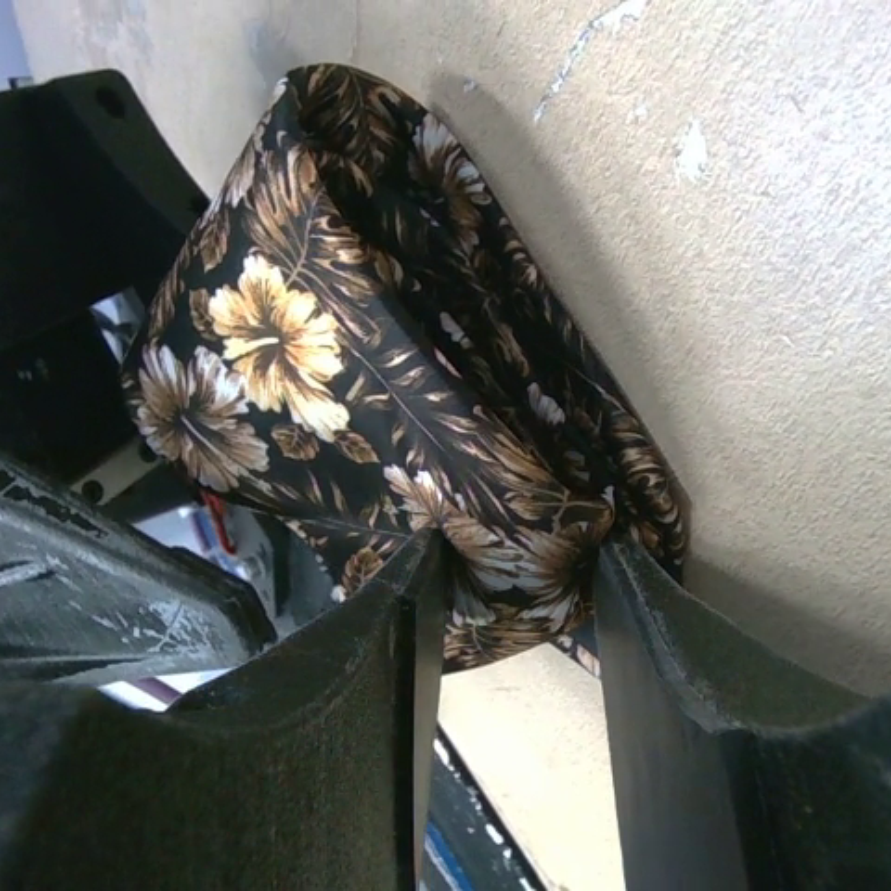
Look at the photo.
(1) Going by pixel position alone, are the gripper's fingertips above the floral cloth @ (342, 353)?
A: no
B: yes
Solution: A
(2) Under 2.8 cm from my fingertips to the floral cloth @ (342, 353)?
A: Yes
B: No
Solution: B
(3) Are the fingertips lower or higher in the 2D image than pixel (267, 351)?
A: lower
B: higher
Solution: A
